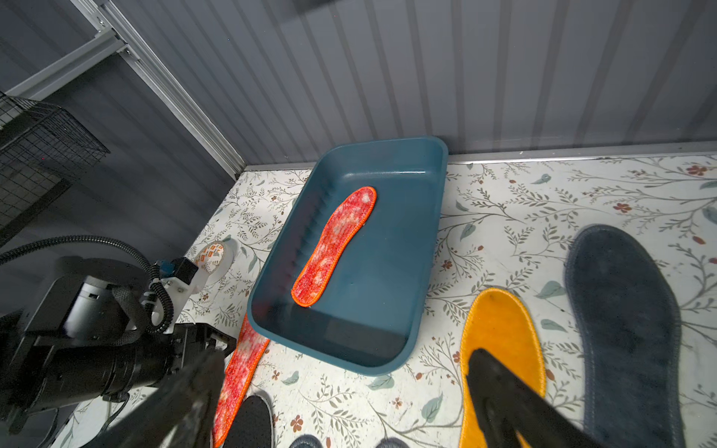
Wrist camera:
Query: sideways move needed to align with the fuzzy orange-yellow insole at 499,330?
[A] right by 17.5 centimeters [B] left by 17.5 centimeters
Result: A
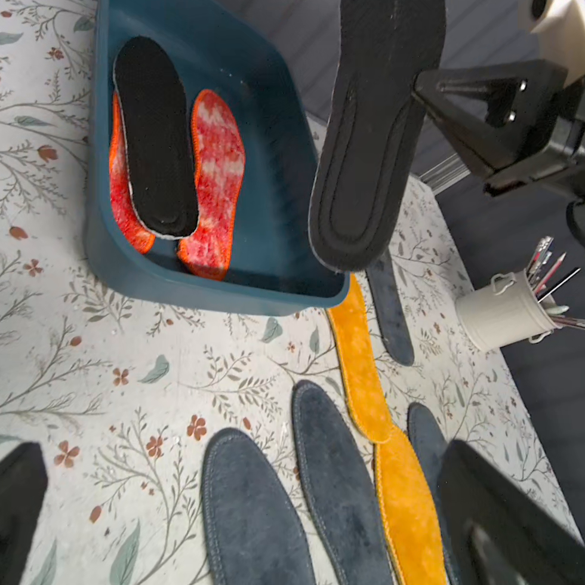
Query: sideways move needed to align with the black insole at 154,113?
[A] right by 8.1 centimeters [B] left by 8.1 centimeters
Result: B
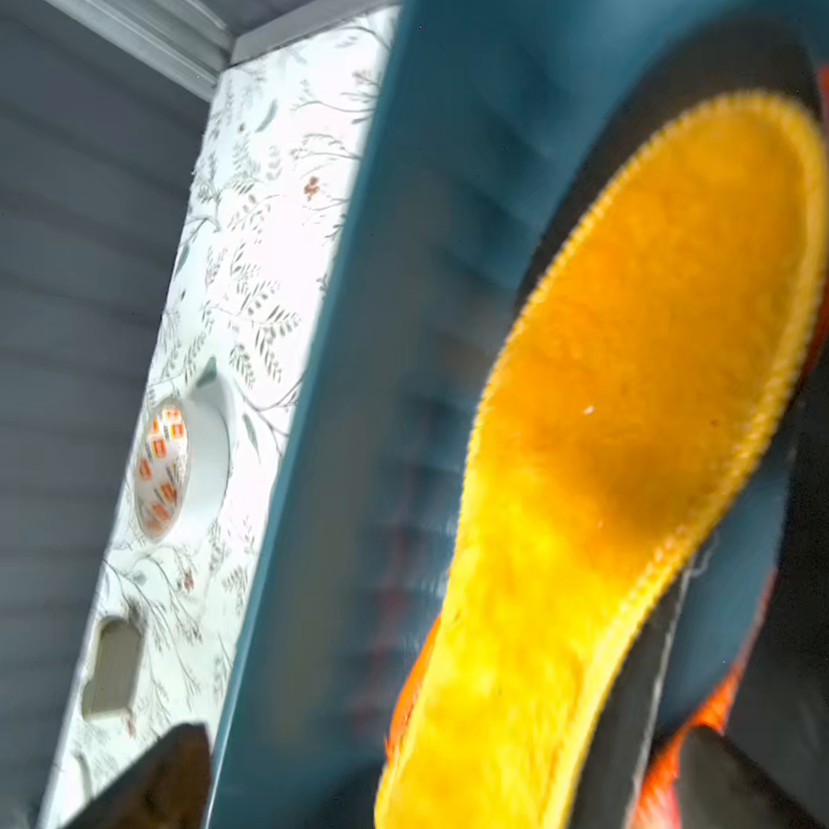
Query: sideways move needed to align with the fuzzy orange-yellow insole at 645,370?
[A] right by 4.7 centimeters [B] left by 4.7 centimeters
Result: A
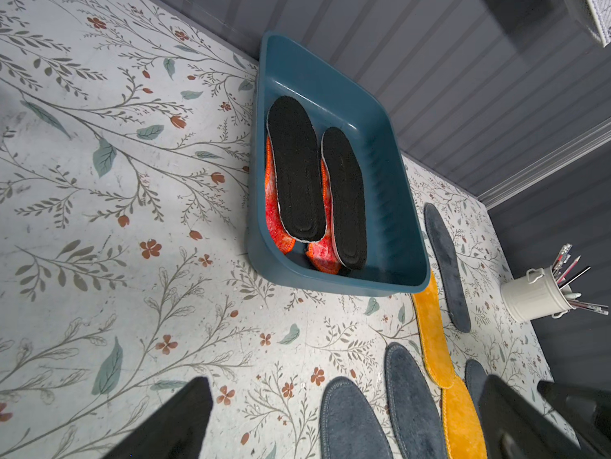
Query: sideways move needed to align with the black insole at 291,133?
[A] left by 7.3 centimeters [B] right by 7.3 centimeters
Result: A
